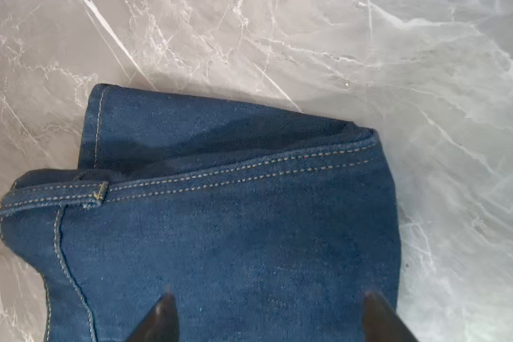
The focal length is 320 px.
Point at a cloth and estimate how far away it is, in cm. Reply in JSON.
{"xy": [228, 204], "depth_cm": 15.7}
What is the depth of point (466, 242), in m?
0.165
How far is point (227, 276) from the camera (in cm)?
16.2
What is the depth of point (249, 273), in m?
0.159
